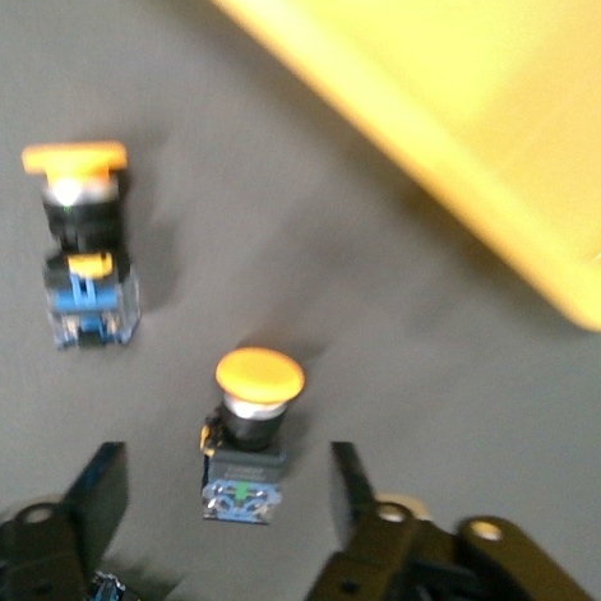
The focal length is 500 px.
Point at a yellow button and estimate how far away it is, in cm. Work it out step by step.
Pixel: (262, 377)
Endpoints: (216, 375), (304, 375)
Size in pixels = 304 - 216 = 88 px
Actual size ≈ 3.9 cm
Depth = focal length · actual size / size in pixels = 500 · 3.9 / 88 = 22.2 cm
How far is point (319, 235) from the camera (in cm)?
22.7
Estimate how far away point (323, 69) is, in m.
0.176
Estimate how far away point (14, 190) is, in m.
0.213
